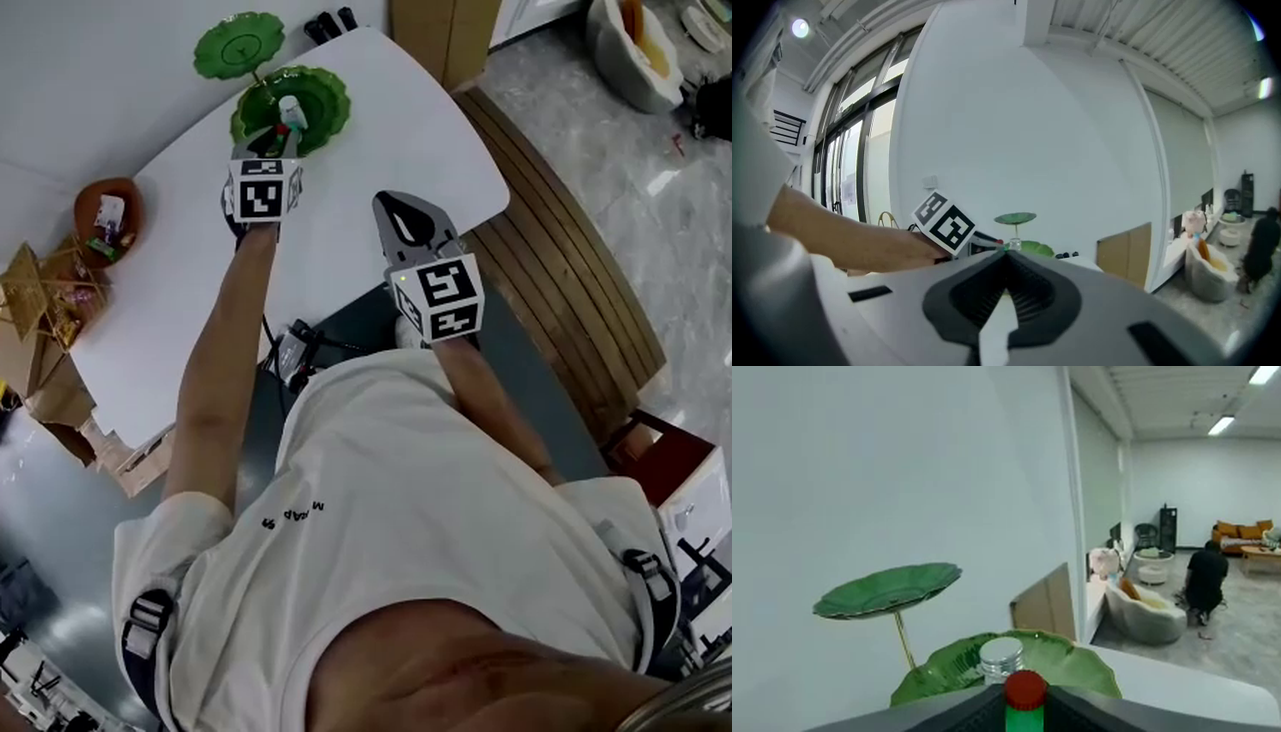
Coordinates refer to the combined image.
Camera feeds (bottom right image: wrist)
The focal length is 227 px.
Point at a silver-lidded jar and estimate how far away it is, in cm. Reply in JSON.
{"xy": [1000, 656], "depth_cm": 15.6}
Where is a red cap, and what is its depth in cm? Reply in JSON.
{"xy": [1024, 689], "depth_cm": 10.3}
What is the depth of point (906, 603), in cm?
22.5
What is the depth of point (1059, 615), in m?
1.305
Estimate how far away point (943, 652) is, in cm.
26.2
